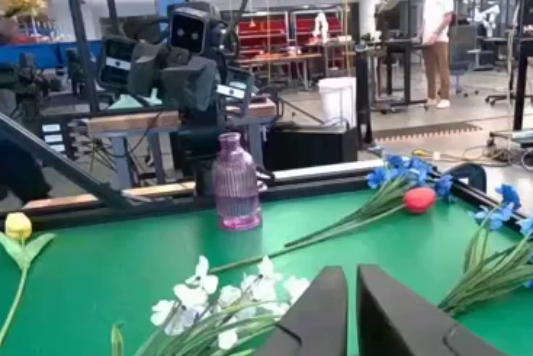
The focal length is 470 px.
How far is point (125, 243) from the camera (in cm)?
62.8
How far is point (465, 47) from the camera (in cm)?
471.0
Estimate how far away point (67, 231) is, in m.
0.684
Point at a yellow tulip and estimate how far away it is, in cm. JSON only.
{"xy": [18, 228], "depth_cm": 67.0}
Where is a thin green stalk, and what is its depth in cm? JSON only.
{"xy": [347, 228], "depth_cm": 63.2}
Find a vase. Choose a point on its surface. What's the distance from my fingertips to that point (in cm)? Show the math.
Where the fingertips would meet: pixel (342, 292), depth: about 10.9 cm
Vase: pixel (234, 178), depth: about 64.4 cm
Forward = object depth - fingertip depth = 64.4 - 10.9 = 53.5 cm
Right of the fingertips: about -9.5 cm
Down from the fingertips: about -6.6 cm
Total distance = sqrt(forward^2 + right^2 + down^2) = sqrt(53.5^2 + (-9.5)^2 + (-6.6)^2) = 54.7 cm
